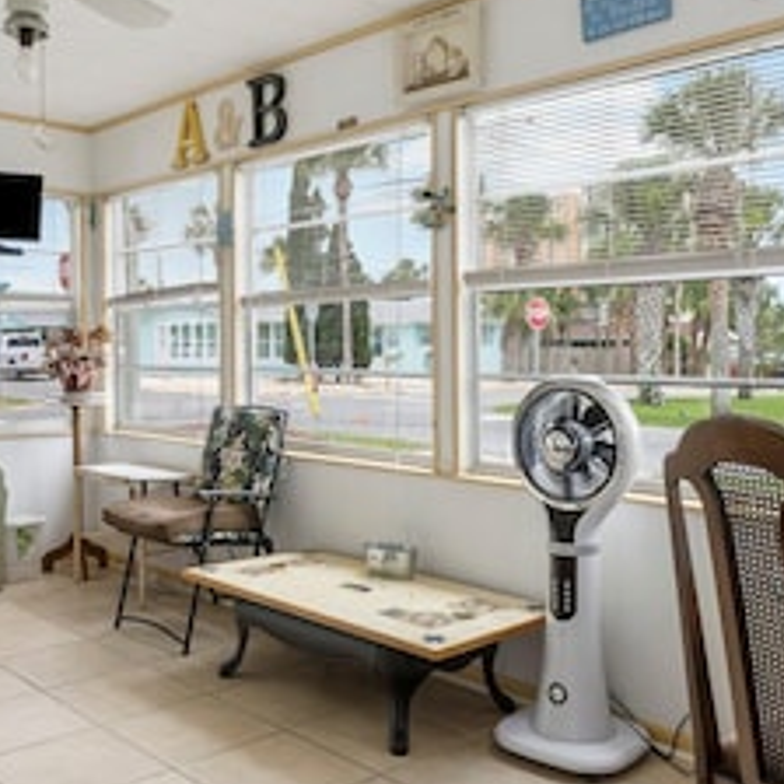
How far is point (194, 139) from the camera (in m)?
4.957
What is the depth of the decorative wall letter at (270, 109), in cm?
449.2
